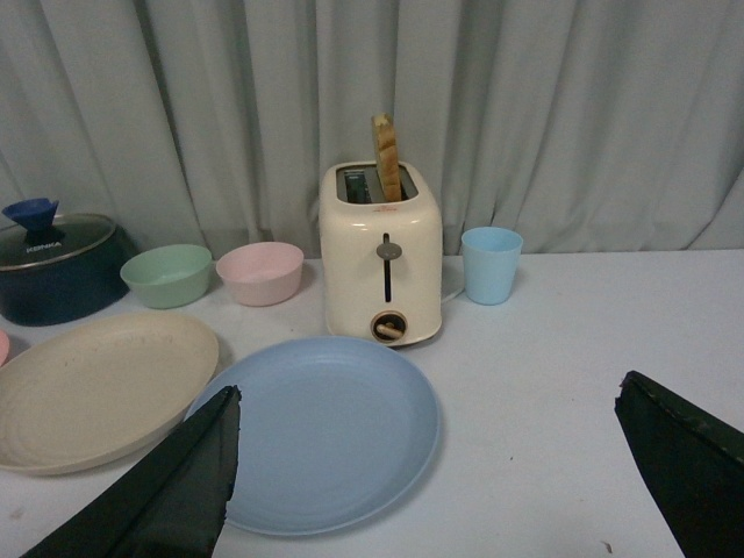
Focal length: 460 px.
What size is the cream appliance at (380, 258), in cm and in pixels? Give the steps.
Actual size ≈ 18.4 cm
Edge pixels: (380, 183), (380, 342)
Apparent size = 342 - 183 = 159 px
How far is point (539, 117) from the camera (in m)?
0.578
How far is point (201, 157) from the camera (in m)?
0.621
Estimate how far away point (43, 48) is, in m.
0.537
